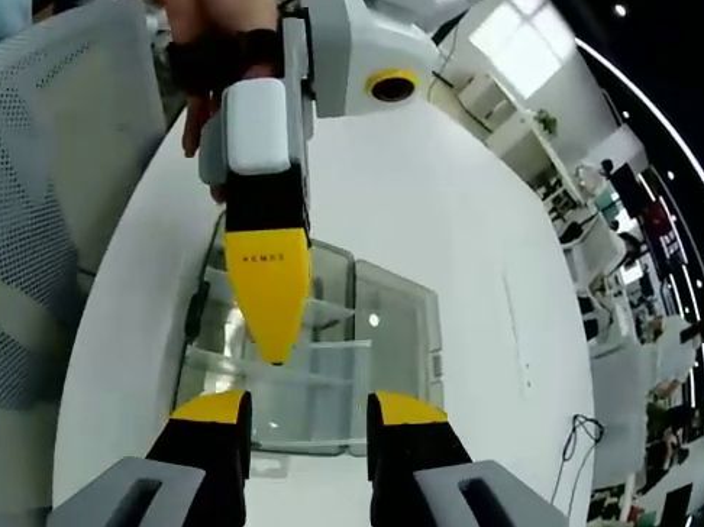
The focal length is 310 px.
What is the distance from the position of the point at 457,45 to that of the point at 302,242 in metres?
5.05

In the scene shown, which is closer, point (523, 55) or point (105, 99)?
point (105, 99)

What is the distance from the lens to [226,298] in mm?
223

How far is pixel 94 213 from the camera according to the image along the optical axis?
7.68 inches

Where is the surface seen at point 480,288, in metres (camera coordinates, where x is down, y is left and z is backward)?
(0.040, -0.201, -0.450)

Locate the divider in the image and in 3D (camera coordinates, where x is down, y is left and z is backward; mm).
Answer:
[323, 369], at (85, 21, -235)

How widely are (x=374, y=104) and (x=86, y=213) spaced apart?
0.803ft

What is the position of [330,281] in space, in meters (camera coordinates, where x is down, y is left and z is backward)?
(0.016, 0.018, -0.270)

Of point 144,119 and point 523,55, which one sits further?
point 523,55

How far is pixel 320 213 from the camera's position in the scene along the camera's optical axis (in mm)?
324

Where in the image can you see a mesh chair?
(6,223)

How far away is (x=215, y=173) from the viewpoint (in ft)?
0.40

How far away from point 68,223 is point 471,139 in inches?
36.88

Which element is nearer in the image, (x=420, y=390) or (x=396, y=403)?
(x=396, y=403)

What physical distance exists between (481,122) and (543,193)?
152.2 cm

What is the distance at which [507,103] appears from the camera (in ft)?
12.21

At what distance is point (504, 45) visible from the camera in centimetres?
339.5

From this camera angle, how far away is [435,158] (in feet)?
1.87

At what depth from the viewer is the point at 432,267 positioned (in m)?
0.40
